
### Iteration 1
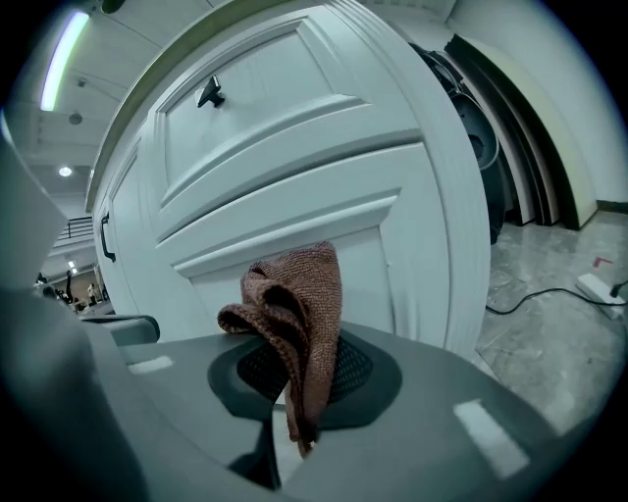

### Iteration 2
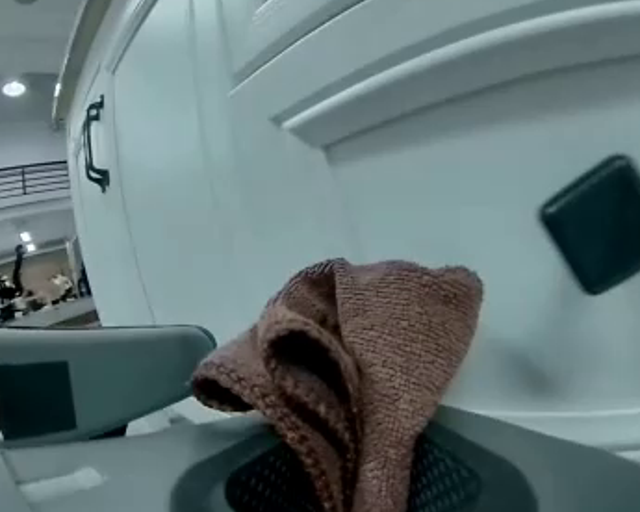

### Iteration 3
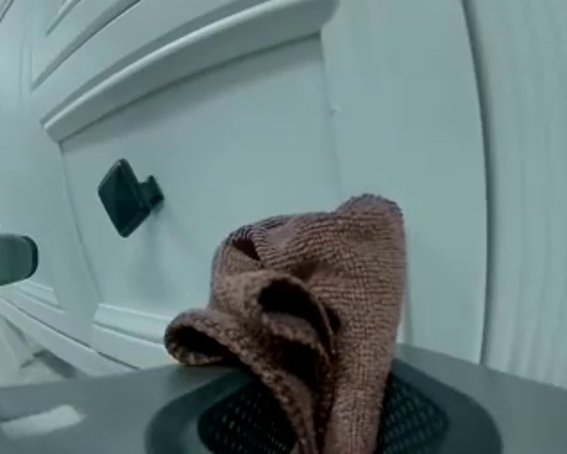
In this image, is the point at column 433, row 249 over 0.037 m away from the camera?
yes

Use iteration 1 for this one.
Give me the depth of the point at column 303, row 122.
around 0.087 m

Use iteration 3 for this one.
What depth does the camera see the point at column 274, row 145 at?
around 0.100 m

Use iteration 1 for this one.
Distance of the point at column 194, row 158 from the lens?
around 0.111 m

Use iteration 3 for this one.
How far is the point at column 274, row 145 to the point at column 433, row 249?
around 0.070 m

